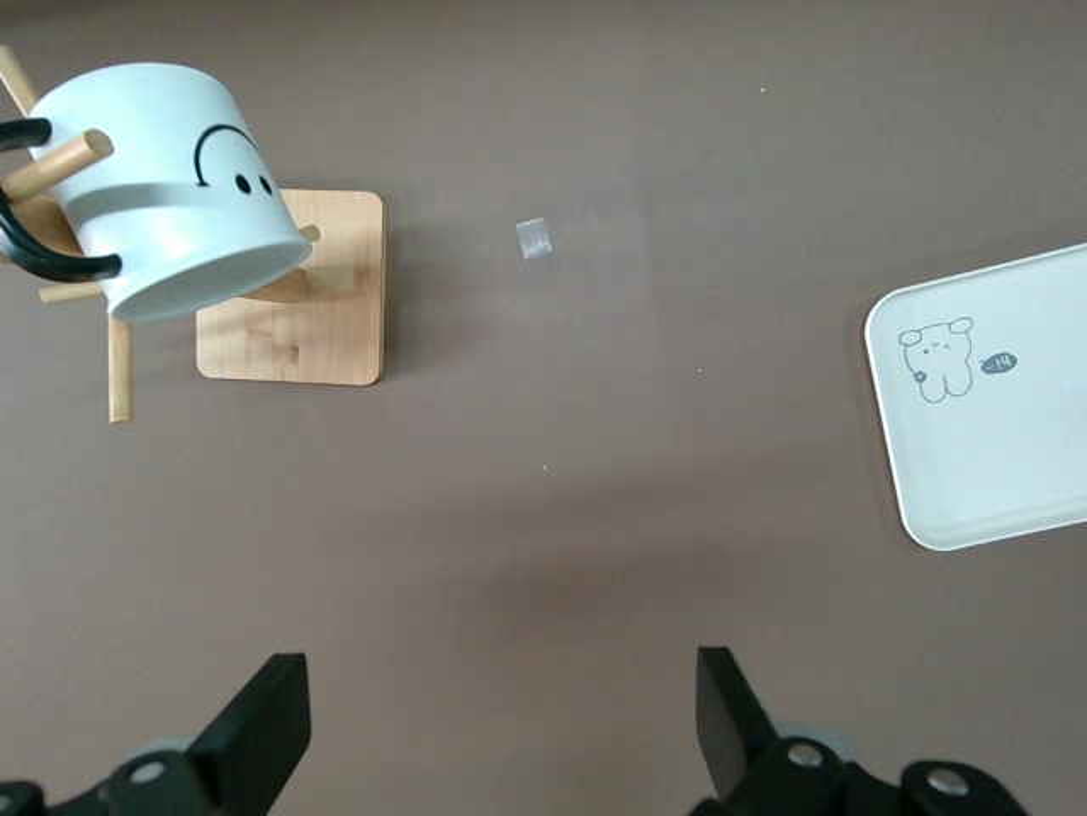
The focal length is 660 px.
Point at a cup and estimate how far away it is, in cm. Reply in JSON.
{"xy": [182, 225], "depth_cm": 26.1}
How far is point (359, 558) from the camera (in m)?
0.577
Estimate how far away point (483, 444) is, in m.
0.561
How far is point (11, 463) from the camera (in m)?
0.589
